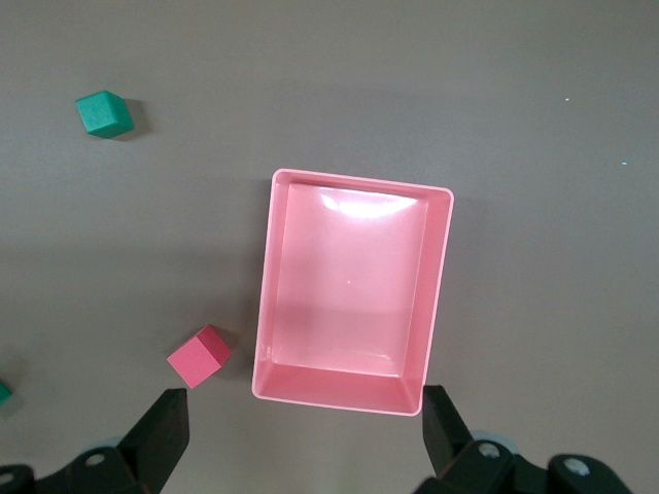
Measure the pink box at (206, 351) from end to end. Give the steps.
True size ~ 8.0 cm
Opposite edges: (179, 373), (222, 339)
Size in the image = sqrt((222 - 179)**2 + (373 - 339)**2) = 55 px
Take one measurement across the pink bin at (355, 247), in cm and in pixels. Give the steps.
True size ~ 24.3 cm
Opposite edges: (263, 282), (436, 303)
Size in the image = sqrt((436 - 263)**2 + (303 - 282)**2) = 174 px
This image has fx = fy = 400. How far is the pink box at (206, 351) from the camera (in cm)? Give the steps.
Distance from the camera = focal length * true size / size in the image = 400 * 8.0 / 55 = 58.2 cm
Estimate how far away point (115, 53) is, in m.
0.60
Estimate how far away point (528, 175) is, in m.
0.61
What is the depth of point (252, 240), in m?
0.63
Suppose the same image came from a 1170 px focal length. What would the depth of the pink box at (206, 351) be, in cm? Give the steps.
Distance from the camera = focal length * true size / size in the image = 1170 * 8.0 / 55 = 170.2 cm
